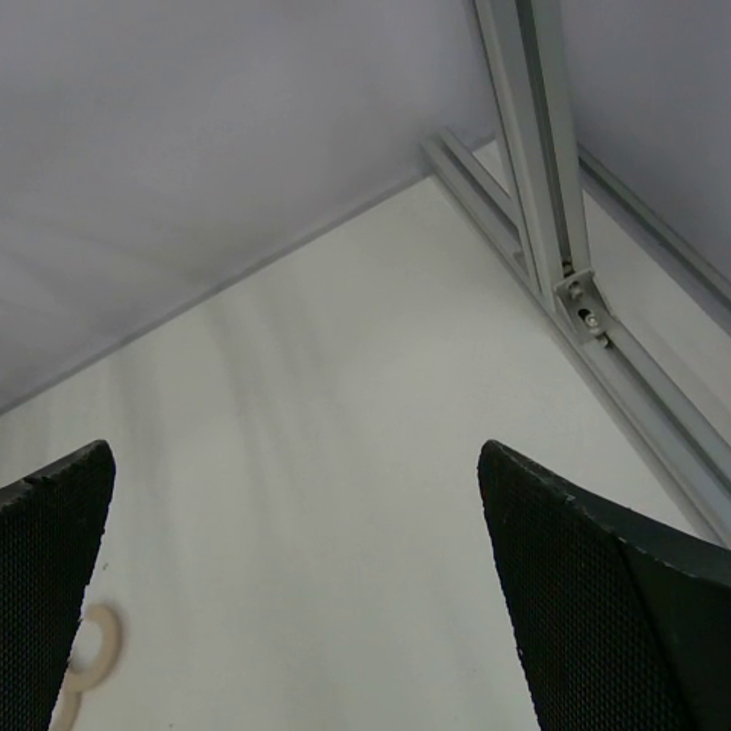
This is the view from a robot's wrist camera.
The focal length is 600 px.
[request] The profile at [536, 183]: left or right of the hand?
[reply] right
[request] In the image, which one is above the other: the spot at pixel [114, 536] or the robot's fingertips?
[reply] the robot's fingertips
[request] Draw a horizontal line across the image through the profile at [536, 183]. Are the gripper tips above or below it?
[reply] below
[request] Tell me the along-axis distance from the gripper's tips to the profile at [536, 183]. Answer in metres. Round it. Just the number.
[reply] 0.28
